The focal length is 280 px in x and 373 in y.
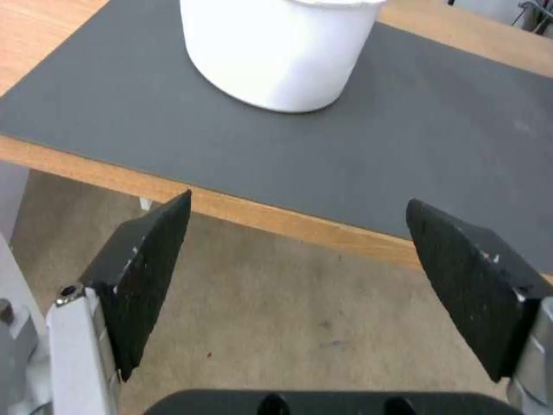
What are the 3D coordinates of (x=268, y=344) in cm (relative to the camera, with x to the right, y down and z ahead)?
(-1.9, 32.7, 90.3)

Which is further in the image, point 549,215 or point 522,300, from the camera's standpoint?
point 549,215

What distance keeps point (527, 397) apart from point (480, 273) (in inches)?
1.03

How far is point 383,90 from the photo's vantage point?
35.4 centimetres

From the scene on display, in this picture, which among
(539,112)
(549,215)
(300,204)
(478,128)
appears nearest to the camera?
(300,204)

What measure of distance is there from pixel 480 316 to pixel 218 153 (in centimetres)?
19.0

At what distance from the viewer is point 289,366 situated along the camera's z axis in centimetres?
88.1

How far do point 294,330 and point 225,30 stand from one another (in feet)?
2.742

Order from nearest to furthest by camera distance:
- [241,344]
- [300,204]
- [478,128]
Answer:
1. [300,204]
2. [478,128]
3. [241,344]

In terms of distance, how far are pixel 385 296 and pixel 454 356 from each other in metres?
0.283

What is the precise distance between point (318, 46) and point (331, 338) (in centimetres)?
85.9

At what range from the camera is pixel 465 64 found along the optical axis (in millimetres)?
475

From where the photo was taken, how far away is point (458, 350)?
1.042 meters

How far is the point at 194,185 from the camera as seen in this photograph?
0.208 meters

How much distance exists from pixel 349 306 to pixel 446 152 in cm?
80.5

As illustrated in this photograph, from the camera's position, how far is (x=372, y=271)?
45.22 inches

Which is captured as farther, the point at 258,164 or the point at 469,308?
the point at 258,164

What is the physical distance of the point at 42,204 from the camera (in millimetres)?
974

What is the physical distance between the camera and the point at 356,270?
1.134m

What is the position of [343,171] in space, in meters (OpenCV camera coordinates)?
(0.062, -0.025, 0.253)

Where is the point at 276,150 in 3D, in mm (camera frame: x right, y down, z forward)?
(2, -39, 247)

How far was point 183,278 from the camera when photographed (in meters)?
0.959

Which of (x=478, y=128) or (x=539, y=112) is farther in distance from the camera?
(x=539, y=112)
